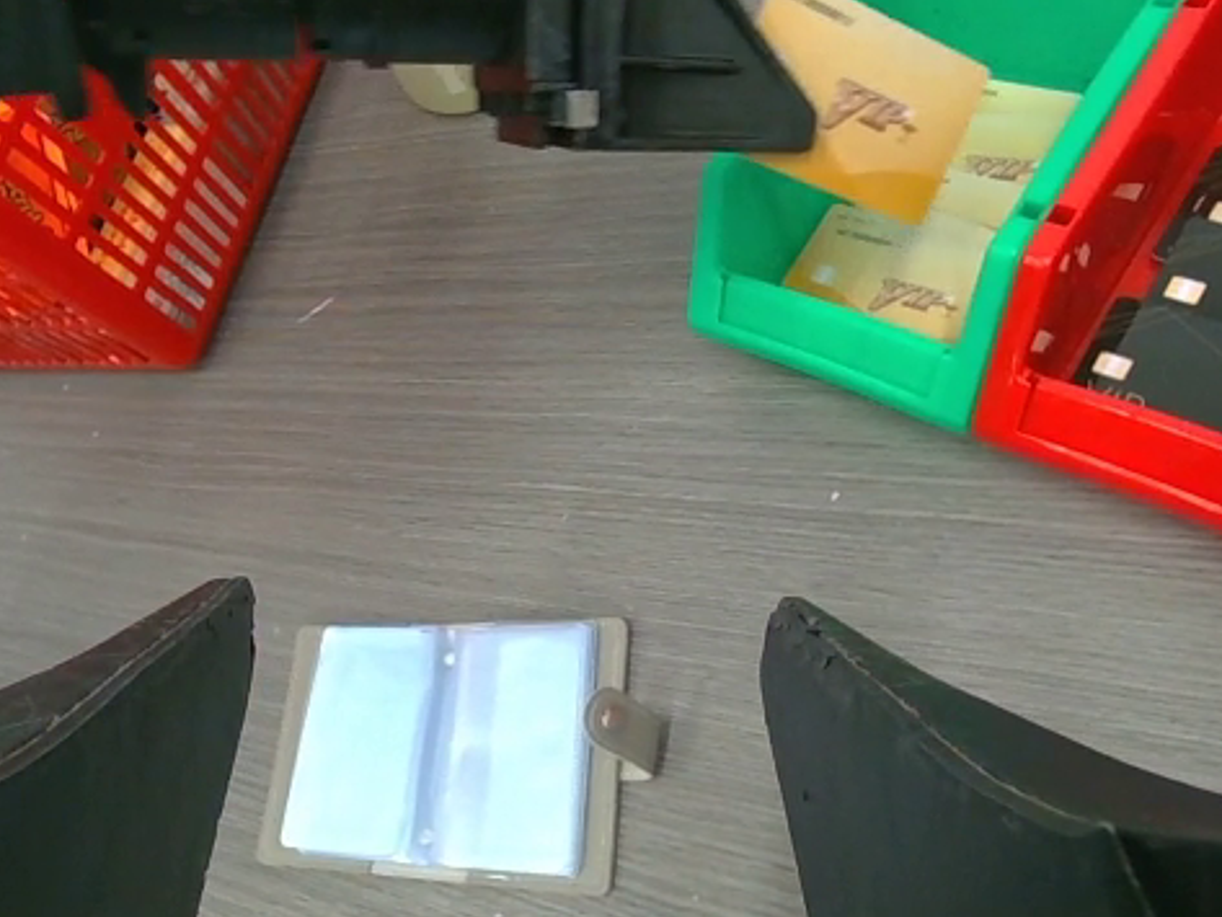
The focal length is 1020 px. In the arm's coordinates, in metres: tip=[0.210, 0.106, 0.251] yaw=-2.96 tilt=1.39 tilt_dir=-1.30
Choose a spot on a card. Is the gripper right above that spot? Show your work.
Card: pixel (897, 94)
Spot straight below the gripper: (821, 848)
Gap right in the image ≈ 0.075 m
Gap up in the image ≈ 0.204 m
Image right, in the arm's axes = (cos(yaw), sin(yaw)) = (cos(-2.96), sin(-2.96)) = (-0.984, -0.181)
Image up, in the arm's axes = (-sin(yaw), cos(yaw)) = (0.181, -0.984)
Move = gap right × image right + gap up × image up = 0.075 × (-0.984, -0.181) + 0.204 × (0.181, -0.984) = (-0.037, -0.214) m
New position = tip + move = (0.210, 0.106) + (-0.037, -0.214) = (0.173, -0.108) m
Length of the move = √((-0.037)² + (-0.214)²) = 0.217 m
Lined up (within 0.02 m)? 0.217 ≥ 0.02, so no
